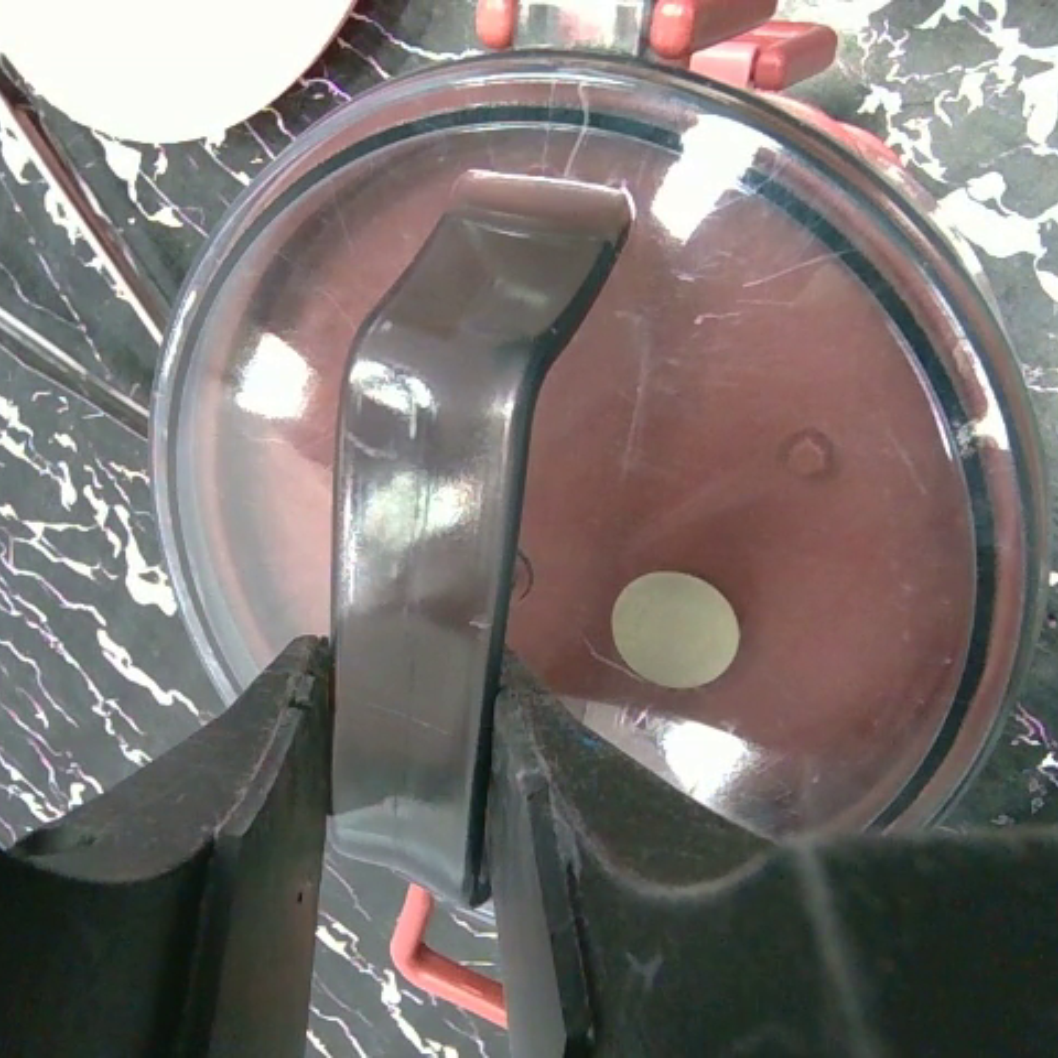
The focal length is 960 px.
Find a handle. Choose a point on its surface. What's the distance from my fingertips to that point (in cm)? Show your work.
Where the fingertips would meet: pixel (406, 652), depth ≈ 14.9 cm
Handle: pixel (474, 320), depth ≈ 11.0 cm
Forward = object depth − fingertip depth = 11.0 − 14.9 = -3.9 cm
Right of the fingertips ≈ 0.9 cm
Down from the fingertips ≈ -4.3 cm
Straight-line distance = √(forward² + right² + down²) = √((-3.9)² + 0.9² + (-4.3)²) = 5.9 cm
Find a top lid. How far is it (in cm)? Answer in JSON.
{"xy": [772, 594], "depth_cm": 14.3}
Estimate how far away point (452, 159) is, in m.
0.132
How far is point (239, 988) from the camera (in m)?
0.067
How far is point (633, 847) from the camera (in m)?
0.070
